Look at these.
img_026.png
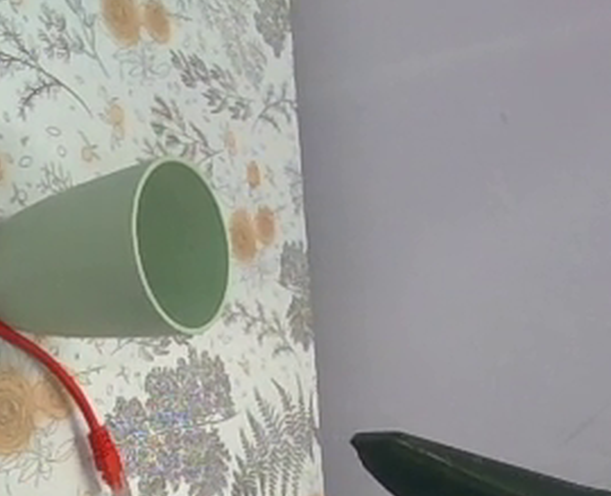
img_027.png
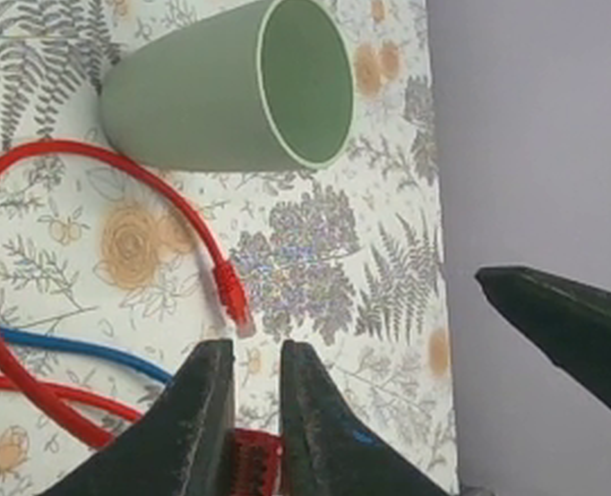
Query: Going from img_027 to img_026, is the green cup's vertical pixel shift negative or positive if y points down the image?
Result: positive
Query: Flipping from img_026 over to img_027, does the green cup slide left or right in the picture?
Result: right
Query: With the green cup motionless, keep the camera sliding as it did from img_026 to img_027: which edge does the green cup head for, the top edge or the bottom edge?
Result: the top edge
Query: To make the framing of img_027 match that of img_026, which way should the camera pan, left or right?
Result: right
